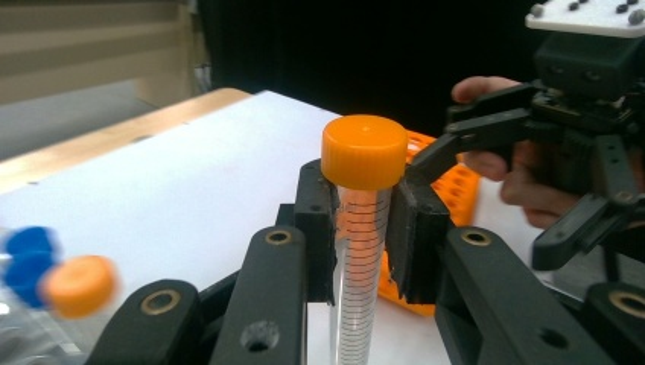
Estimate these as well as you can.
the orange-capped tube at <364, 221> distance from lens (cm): 9
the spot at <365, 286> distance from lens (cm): 10
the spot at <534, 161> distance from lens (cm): 23
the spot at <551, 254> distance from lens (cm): 14
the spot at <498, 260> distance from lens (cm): 7
